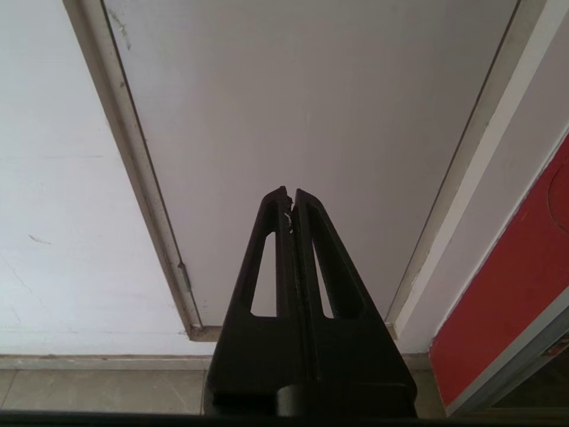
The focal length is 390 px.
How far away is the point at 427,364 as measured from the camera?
1.139 m

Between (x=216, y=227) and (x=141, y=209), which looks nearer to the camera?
(x=141, y=209)

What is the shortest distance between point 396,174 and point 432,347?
1.949ft

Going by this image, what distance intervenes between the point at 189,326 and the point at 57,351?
43.5cm

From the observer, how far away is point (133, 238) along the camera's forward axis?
0.712m

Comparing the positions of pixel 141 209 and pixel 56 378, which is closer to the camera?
pixel 141 209

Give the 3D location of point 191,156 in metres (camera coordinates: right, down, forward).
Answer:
(-0.155, -0.095, 0.619)

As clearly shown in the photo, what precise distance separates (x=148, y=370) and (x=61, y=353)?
0.852ft

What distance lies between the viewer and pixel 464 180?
2.232 feet

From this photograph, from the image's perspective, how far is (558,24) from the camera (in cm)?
47.3

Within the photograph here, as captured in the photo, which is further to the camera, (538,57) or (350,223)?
(350,223)

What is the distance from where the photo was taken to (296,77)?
0.531 m

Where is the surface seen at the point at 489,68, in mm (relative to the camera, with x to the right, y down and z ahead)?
(276, -197, 542)

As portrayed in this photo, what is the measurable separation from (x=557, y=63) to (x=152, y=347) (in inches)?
42.21

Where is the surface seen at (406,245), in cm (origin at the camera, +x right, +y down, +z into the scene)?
(24.8, 6.6, 81.6)

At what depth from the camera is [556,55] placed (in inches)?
19.58

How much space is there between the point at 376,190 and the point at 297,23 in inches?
12.77

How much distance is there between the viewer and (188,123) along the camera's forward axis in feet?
1.882

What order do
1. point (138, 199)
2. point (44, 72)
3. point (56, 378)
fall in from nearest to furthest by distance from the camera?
point (44, 72)
point (138, 199)
point (56, 378)

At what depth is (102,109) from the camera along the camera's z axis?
512mm

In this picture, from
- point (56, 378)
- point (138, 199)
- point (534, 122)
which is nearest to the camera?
point (534, 122)

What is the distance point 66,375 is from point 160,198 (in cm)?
81.5

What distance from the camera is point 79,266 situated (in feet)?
2.533
